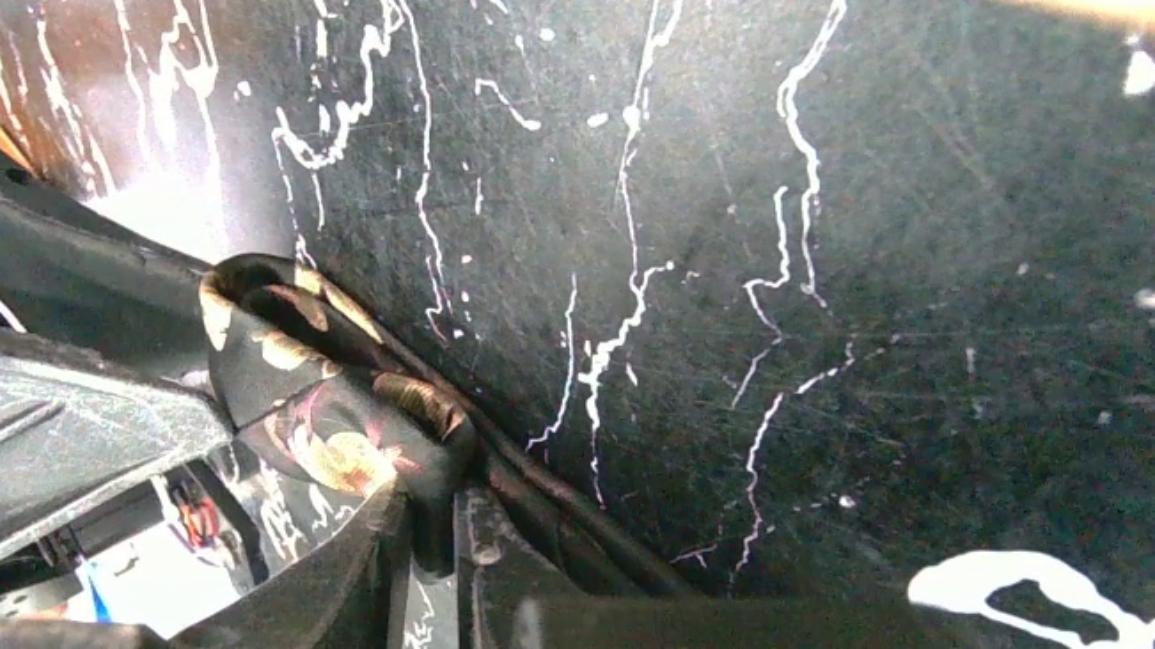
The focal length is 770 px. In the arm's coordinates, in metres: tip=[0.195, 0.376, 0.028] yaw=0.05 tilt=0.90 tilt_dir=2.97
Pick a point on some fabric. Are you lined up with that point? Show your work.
Fabric: at (348, 415)
Where the gripper would land if lowered straight down: (482, 459)
Gap right in the picture ≈ -0.014 m
Gap up in the picture ≈ 0.014 m
Picture right, in the arm's axes = (cos(yaw), sin(yaw)) = (cos(0.05), sin(0.05)) = (0.999, 0.050)
Picture up, in the arm's axes = (-sin(yaw), cos(yaw)) = (-0.050, 0.999)
Move = gap right * picture right + gap up * picture up = -0.014 * (0.999, 0.050) + 0.014 * (-0.050, 0.999) = (-0.015, 0.013) m
Target = tip + move = (0.195, 0.376) + (-0.015, 0.013) = (0.180, 0.389) m
Length of the move = sqrt((-0.015)^2 + 0.013^2) = 0.01985 m
Lined up (within 0.02 m)? 0.01985 < 0.02, so yes
